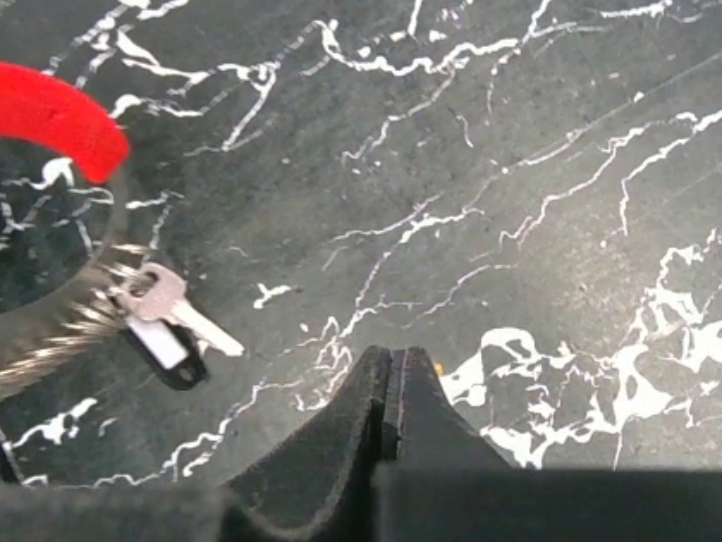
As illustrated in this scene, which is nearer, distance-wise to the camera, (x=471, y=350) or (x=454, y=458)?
(x=454, y=458)

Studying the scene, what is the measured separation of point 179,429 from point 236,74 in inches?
5.79

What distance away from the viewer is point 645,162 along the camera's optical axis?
28.0 cm

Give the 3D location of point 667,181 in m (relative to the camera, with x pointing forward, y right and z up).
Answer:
(0.278, 0.119, 0.034)

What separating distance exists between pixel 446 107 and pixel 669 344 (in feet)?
0.42

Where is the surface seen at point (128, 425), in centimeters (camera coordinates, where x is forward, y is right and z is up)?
(31.6, -9.5, -6.4)

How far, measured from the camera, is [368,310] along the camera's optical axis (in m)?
0.30

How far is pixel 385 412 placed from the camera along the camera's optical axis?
0.343 ft

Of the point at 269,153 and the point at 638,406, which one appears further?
the point at 269,153

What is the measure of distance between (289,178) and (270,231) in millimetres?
23

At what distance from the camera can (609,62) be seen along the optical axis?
0.28 metres

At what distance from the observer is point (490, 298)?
28.9cm

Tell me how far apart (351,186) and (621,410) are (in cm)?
13.7

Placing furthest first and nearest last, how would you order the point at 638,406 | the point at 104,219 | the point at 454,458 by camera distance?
the point at 104,219, the point at 638,406, the point at 454,458

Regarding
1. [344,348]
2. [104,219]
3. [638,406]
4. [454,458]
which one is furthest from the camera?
[104,219]

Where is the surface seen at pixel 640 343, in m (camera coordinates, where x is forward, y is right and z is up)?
(0.278, 0.108, -0.028)

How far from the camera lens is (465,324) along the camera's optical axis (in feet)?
0.95

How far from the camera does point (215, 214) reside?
0.31m

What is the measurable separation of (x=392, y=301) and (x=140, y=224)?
0.11 metres

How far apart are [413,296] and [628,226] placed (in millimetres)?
88

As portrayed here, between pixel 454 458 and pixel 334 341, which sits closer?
pixel 454 458

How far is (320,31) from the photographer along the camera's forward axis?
12.08 inches

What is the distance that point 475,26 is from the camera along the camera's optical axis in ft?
0.97
